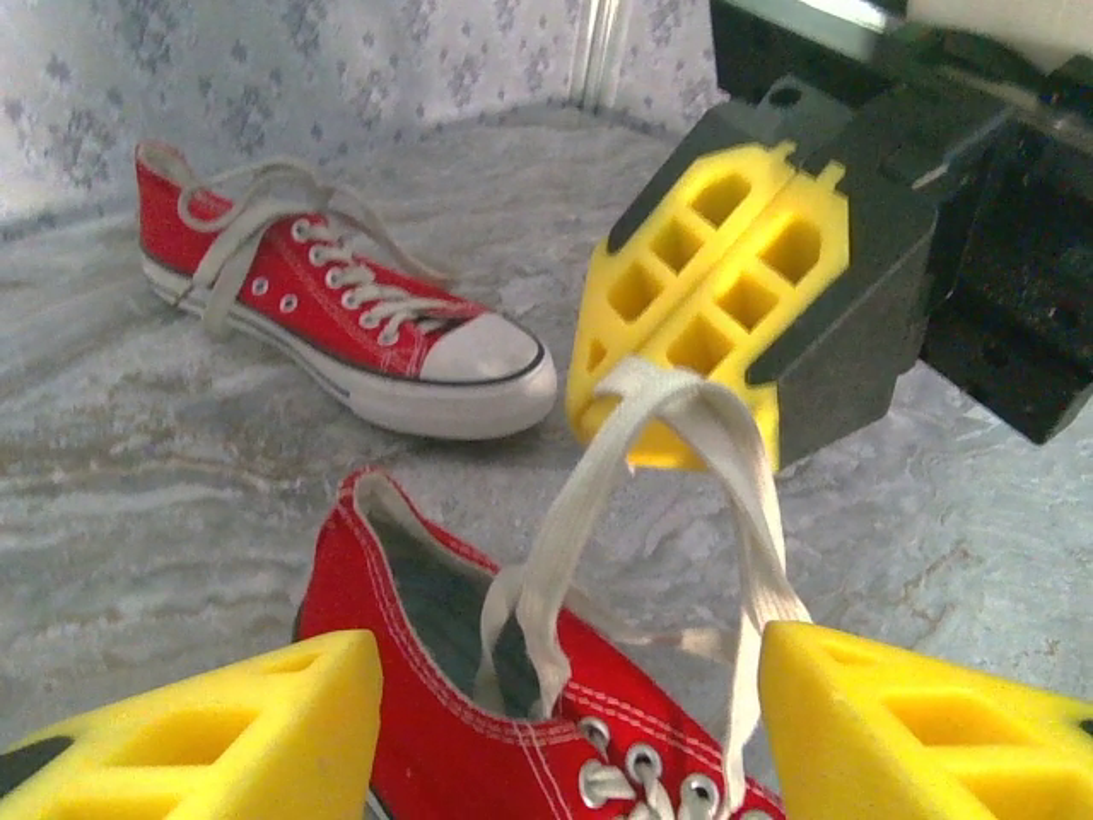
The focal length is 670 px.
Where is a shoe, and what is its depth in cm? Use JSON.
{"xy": [415, 357], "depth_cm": 29.6}
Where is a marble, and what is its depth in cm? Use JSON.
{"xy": [173, 460], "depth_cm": 28.4}
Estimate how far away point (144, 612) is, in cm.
23.0
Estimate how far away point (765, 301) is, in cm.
11.7
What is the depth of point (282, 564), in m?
0.253
